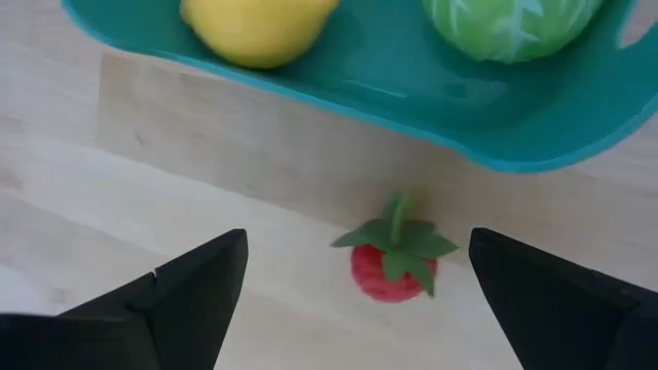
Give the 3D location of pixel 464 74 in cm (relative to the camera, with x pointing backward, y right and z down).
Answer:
(-11.9, 4.7, -4.1)

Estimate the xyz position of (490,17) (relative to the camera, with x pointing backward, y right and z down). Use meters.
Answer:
(-0.085, 0.041, -0.044)

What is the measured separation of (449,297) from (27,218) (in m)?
0.238

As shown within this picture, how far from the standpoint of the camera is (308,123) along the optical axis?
5.47 inches

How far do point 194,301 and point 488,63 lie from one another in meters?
0.118

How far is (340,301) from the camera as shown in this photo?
0.149m

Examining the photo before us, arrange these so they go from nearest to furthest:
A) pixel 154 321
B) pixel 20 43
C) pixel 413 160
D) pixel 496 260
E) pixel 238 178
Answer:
1. pixel 154 321
2. pixel 496 260
3. pixel 413 160
4. pixel 238 178
5. pixel 20 43

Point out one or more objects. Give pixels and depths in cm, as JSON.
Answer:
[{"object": "small red produce", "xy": [393, 271], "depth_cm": 10.8}]

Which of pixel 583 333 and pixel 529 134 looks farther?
pixel 529 134

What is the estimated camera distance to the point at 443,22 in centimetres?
9.4

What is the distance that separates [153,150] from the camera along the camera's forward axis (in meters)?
0.163

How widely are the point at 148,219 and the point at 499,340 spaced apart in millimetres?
173

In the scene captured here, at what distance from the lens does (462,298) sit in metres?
0.134

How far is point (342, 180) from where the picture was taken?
139mm

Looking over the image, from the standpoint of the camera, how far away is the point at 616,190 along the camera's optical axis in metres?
0.113

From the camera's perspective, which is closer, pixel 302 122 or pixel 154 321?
pixel 154 321

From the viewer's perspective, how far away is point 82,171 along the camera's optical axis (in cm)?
17.7

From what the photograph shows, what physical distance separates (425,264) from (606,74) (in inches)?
2.82
